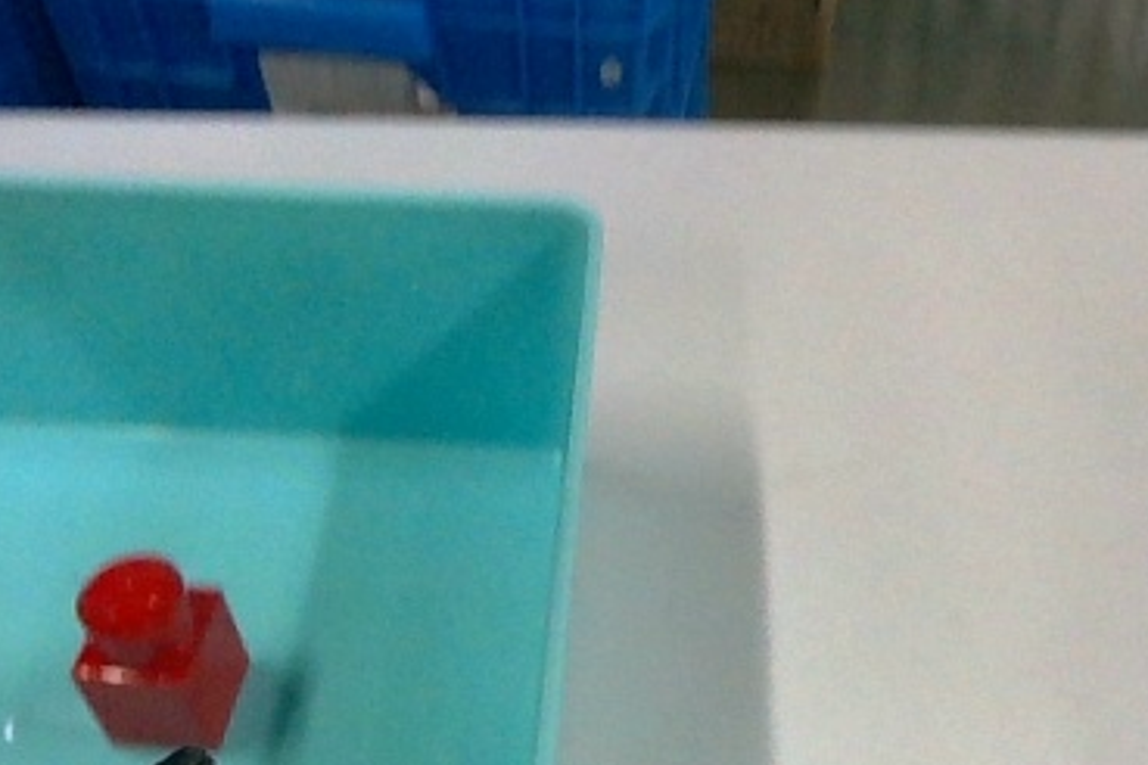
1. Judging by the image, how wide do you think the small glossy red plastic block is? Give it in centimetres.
4.4 cm
